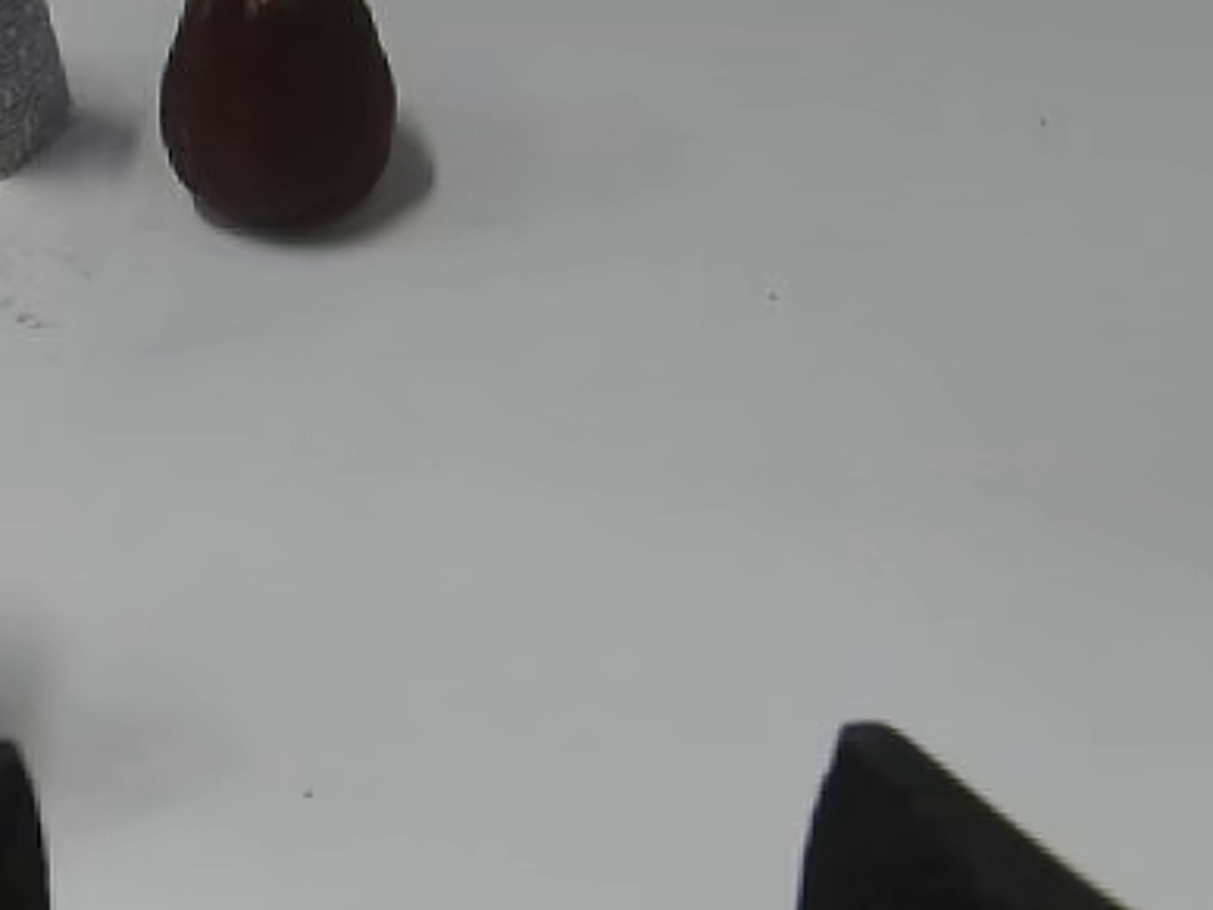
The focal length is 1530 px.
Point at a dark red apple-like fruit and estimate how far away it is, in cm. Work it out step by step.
Pixel: (276, 79)
Edges: (164, 79), (392, 79)
Size in pixels = 392 - 164 = 228 px
Physical size ≈ 6.8 cm
Distance from the camera = focal length * physical size / size in pixels = 1530 * 6.8 / 228 = 45.6 cm
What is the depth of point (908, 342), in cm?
44.6
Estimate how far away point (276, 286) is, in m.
0.471
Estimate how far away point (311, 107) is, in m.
0.450
